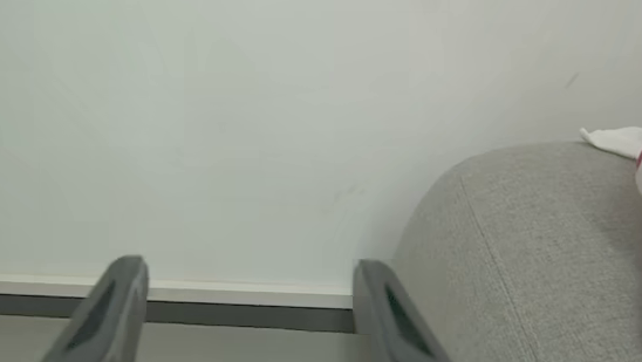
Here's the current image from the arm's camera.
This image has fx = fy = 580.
Operator: Depth to point 206,90, please. Answer in millimeters. Just the number.
Robot: 605
Operator: Quick one: depth of point 179,14? Answer in millimeters. Just the number.
Robot: 568
Operator: Estimate the camera's range to point 181,282. Answer in millimeters. Just the number.
Robot: 722
Operator: Is point 190,134 more distant from the camera than 280mm? (Y/N)
Robot: Y
Operator: Between point 376,9 and point 190,134, what's the distance? Answer in millimeters. Just the number.
Robot: 233
Operator: What's the camera depth reading for point 582,8? Answer in millimeters. Just the number.
Robot: 573
Operator: Give me the range from the camera to point 161,210. Answer in millimeters. Just the number.
Robot: 672
